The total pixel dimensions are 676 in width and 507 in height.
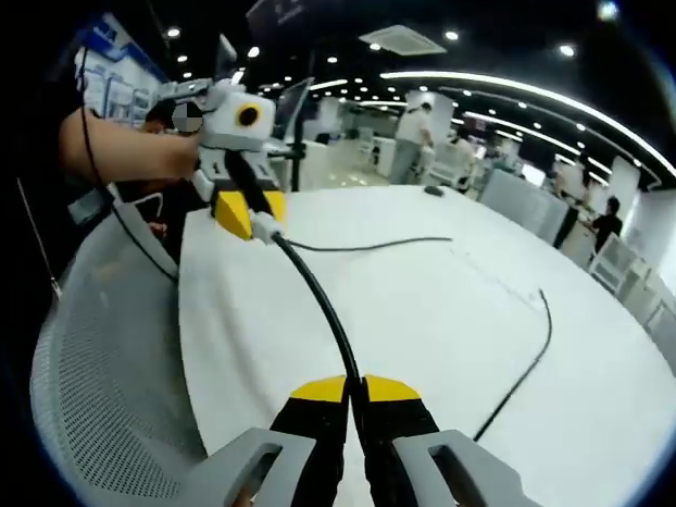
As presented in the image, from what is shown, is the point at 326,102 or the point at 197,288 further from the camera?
the point at 326,102

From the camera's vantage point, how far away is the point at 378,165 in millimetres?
4324

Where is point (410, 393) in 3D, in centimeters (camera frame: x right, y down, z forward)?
(3.0, 5.8, 7.9)

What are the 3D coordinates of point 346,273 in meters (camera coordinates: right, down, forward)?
(0.014, 0.034, 0.393)

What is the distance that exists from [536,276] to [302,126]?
2.951 feet

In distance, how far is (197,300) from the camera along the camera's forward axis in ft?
0.98

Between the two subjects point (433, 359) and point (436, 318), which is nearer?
point (433, 359)

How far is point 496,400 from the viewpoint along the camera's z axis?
191 mm

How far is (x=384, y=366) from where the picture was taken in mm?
245

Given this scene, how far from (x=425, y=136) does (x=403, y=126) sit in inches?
15.31

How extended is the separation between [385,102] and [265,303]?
6.42m

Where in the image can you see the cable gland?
(266, 226)

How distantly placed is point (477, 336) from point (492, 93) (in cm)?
618.8

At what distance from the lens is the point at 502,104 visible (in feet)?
12.20

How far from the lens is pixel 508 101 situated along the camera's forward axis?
3485 millimetres

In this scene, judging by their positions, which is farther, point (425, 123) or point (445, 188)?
point (425, 123)

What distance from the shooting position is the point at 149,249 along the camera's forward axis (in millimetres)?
294

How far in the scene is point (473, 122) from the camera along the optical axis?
281.7 centimetres
